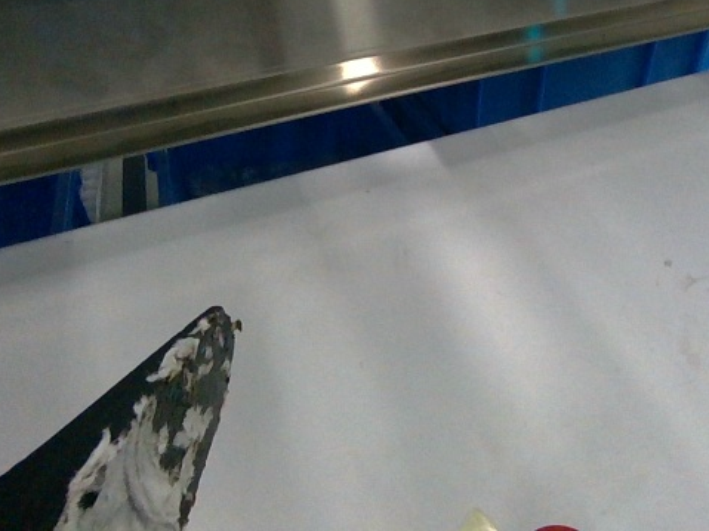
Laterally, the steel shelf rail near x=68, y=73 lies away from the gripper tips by 0.186 m to the left.
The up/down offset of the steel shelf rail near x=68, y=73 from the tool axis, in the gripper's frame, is 0.026 m down.
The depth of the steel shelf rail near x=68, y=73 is 0.290 m.
